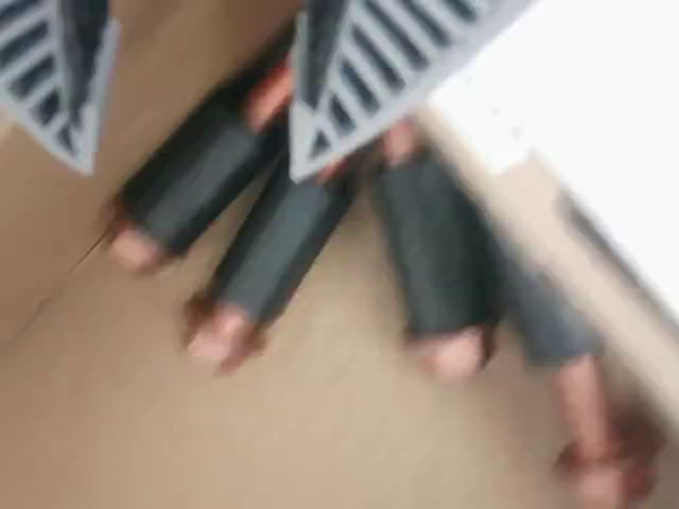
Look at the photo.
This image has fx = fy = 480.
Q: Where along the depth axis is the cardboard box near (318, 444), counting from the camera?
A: About 6.8 in
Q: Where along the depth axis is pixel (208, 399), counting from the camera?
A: About 6.8 in
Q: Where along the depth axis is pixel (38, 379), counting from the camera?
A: About 6.6 in
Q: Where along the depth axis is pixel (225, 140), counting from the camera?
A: About 6.2 in
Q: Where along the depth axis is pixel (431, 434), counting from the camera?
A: About 6.9 in
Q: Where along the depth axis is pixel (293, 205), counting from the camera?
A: About 6.3 in
